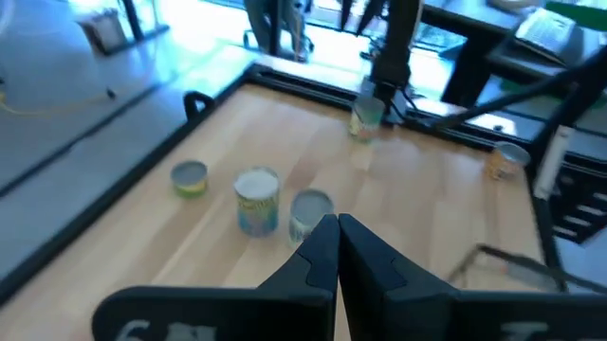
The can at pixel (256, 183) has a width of 0.06 meters.
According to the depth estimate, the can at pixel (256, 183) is 0.46 meters from the camera.
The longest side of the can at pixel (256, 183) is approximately 0.12 meters.
